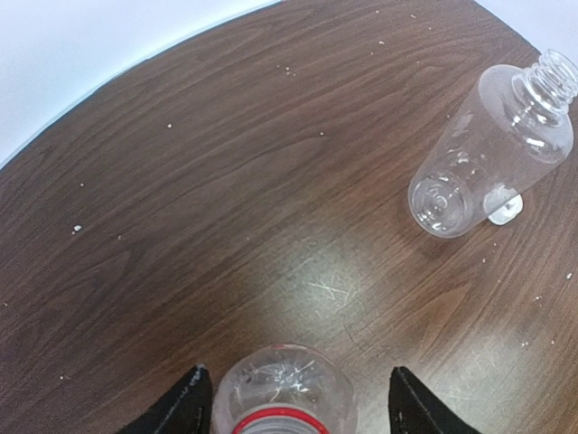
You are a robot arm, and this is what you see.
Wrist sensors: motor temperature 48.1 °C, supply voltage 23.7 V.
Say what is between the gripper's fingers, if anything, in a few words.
a clear rounded object with a red ring

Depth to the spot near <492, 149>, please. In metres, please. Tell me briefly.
0.138 m, roughly.

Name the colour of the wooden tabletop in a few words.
dark brown

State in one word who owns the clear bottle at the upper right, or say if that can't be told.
Unknown

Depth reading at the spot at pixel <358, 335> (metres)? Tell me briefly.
It's about 0.216 m away.

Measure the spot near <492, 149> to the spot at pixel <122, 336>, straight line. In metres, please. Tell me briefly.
Estimated: 0.292 m.

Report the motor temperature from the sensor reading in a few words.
48.1 °C

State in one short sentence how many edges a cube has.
A cube has twelve edges.

